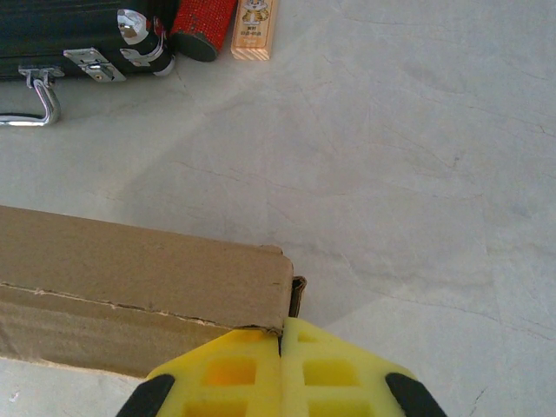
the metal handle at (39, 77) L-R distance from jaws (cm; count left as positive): 18.7
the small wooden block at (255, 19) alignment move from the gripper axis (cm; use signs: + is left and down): 1.7, -8.9
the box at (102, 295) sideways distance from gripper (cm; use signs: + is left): 5.0
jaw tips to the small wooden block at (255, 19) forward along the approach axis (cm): 23.4
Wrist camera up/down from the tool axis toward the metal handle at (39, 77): up
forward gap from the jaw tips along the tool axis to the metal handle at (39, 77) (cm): 21.6
